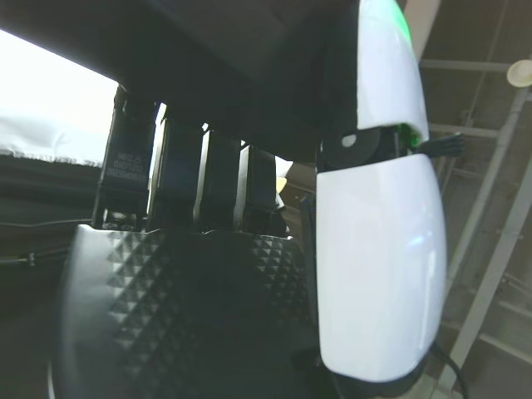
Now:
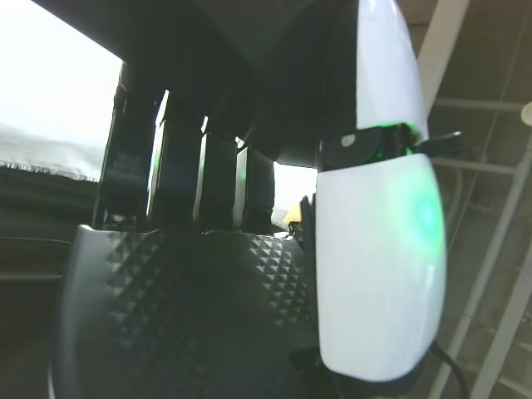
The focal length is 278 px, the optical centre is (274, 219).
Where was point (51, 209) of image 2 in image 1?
[11, 190]
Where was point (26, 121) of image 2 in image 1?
out of view
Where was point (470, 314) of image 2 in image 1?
[453, 277]
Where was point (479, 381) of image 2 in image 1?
[460, 338]
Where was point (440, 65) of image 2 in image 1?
[425, 23]
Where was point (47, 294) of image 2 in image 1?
[9, 279]
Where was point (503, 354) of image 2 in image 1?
[483, 313]
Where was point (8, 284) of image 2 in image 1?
out of view
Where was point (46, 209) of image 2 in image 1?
[5, 190]
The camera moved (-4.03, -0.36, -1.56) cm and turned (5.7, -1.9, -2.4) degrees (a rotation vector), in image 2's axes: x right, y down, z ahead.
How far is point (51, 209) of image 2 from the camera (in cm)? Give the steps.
In image 1: (11, 190)
Lens distortion: too large to triangulate
Depth by eye ≈ 59.9 cm
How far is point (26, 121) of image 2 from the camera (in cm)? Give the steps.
In image 1: out of view, so can't triangulate
Depth by eye ≈ 29.1 cm
